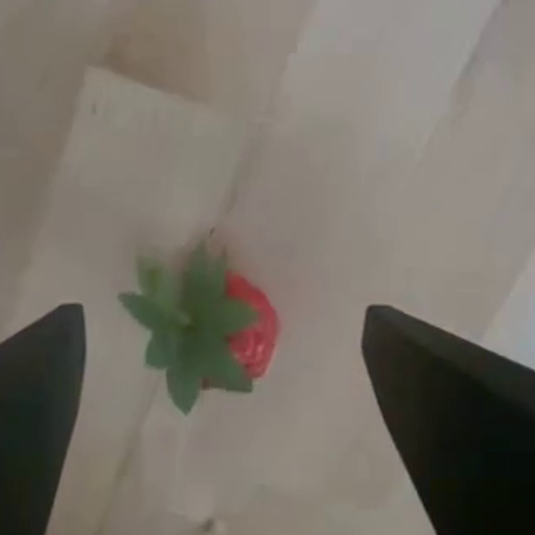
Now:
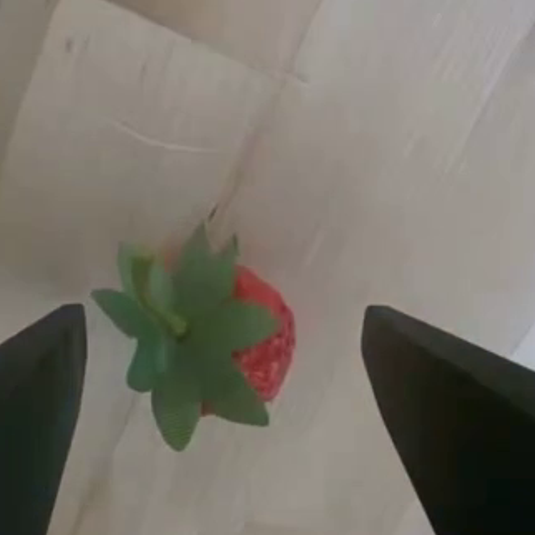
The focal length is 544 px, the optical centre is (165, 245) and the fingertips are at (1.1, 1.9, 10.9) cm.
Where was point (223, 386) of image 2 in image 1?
[219, 365]
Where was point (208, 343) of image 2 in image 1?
[207, 332]
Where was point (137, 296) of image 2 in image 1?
[149, 297]
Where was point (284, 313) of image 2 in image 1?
[268, 307]
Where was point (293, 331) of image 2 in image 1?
[276, 321]
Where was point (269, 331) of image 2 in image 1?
[255, 322]
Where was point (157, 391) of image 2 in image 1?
[170, 369]
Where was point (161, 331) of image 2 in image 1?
[171, 323]
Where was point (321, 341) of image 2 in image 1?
[306, 328]
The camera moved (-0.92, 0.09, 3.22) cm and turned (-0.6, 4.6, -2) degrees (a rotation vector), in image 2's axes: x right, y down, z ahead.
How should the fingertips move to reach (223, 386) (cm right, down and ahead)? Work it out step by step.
Match in image 1: (219, 365)
Lens distortion: small
With the camera's turn undone = (219, 365) rotated by (0.6, -4.6, 2) degrees = (171, 360)
Parallax in x = 171 - 223 = -52 px
Pixels from centre = 171 - 165 = 6 px
Depth = (focal length × move right - pixels from centre × move ahead) / parallax = (544 × (-0.92) - 6 × 3.22) / (-52) = (-500.48 - 19.32) / (-52) = -519.8 / (-52) = 10.0 cm
Right of the camera = (x - centre x) × depth / focal length = (223 - 165) × 10.0 / 544 = 1.1 cm
Down from the camera = (y - centre y) × depth / focal length = (386 - 245) × 10.0 / 544 = 2.6 cm
From the fingertips = (right, down, depth) - fingertips = (1.1, 2.6, 10.0) - (1.1, 1.9, 10.9) = (0.0, 0.7, -0.9) cm
Would the fingertips close on that exact spot? yes
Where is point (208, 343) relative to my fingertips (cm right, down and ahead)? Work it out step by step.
Match in image 1: (207, 332)
Lens distortion: small
With the camera's turn undone = (207, 332) rotated by (0.6, -4.6, 2) degrees = (160, 327)
Parallax in x = 160 - 208 = -48 px
Pixels from centre = 160 - 165 = -5 px
Depth = (focal length × move right - pixels from centre × move ahead) / parallax = (544 × (-0.92) - (-5) × 3.22) / (-48) = (-500.48 - (-16.1)) / (-48) = -484.38 / (-48) = 10.1 cm
Right of the camera = (x - centre x) × depth / focal length = (208 - 165) × 10.1 / 544 = 0.8 cm
Down from the camera = (y - centre y) × depth / focal length = (343 - 245) × 10.1 / 544 = 1.8 cm
From the fingertips = (right, down, depth) - fingertips = (0.8, 1.8, 10.1) - (1.1, 1.9, 10.9) = (-0.3, -0.1, -0.8) cm
Would the fingertips close on that exact spot? yes
